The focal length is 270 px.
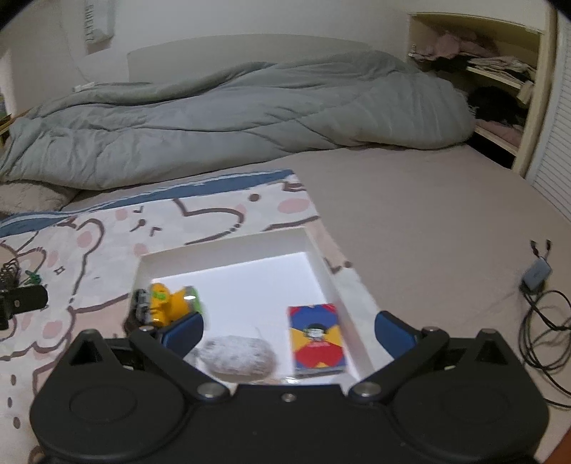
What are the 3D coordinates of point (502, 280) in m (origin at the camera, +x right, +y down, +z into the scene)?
(0.413, 0.064, 0.395)

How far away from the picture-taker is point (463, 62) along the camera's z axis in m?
0.777

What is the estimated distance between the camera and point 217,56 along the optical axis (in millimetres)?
911

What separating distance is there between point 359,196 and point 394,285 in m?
0.262

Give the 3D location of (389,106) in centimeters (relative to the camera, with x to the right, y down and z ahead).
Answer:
(33.8, -48.7, 78.2)

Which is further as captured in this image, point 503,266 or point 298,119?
point 298,119

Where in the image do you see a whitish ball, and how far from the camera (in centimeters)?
[236,355], 26.0 centimeters

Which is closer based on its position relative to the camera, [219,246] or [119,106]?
[219,246]

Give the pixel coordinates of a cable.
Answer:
[542,321]

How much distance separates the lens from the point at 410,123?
30.92 inches

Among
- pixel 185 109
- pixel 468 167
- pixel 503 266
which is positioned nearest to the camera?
pixel 503 266

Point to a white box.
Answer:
[321,264]

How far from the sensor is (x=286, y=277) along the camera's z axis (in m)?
0.400

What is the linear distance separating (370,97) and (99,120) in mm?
919

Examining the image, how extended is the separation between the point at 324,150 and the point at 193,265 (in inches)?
22.68

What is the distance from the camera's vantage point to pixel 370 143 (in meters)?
0.851

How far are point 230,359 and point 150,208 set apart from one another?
40.0cm

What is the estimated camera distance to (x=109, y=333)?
30.7 centimetres

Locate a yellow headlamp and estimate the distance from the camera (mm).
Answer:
[168, 305], 300 mm

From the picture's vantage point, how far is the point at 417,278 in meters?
0.411

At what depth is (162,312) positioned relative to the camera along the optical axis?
0.295 metres

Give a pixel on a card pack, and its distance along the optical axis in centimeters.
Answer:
(316, 334), 30.4 centimeters
